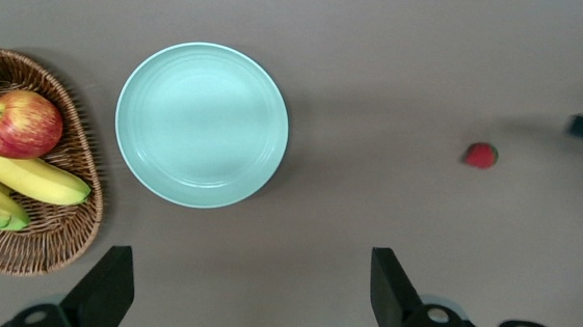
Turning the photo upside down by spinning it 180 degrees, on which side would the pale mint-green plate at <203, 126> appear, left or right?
right
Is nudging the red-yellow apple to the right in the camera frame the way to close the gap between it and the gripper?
yes
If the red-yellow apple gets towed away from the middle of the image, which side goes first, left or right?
left
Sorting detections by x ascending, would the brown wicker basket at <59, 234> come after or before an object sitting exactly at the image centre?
before
